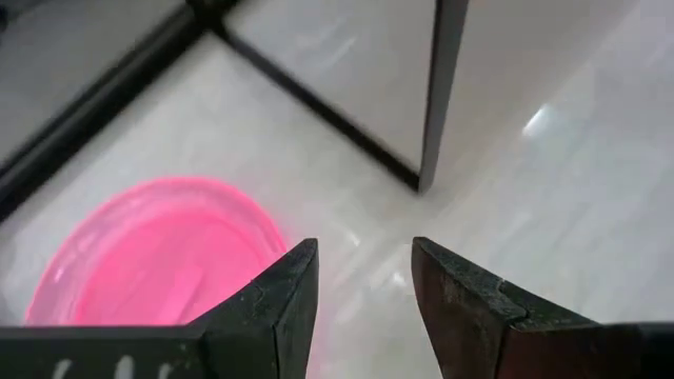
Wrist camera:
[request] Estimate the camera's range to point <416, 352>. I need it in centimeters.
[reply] 16.1 centimeters
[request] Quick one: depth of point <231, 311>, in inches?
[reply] 2.4 inches
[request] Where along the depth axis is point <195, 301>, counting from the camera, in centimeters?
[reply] 18.5 centimeters
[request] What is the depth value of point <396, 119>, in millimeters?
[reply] 201 millimeters
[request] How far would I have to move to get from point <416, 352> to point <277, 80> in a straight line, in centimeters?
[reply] 18.0 centimeters
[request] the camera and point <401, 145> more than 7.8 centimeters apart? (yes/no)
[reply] yes
